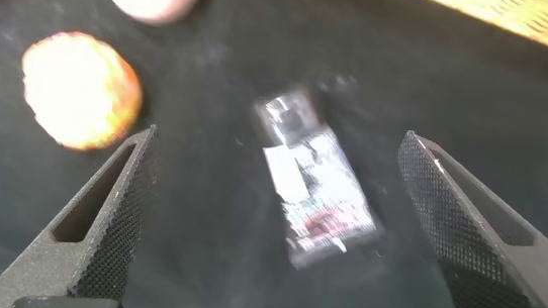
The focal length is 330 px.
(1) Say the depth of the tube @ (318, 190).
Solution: about 0.228 m
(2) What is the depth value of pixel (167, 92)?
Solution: about 0.255 m
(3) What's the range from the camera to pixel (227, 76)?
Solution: about 0.252 m
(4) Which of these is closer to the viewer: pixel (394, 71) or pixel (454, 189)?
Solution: pixel (454, 189)
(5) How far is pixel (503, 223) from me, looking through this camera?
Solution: about 0.088 m
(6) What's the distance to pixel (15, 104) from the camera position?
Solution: about 0.257 m
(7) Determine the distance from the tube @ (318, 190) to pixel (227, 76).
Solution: about 0.111 m
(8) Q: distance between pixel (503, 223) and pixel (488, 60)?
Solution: about 0.207 m
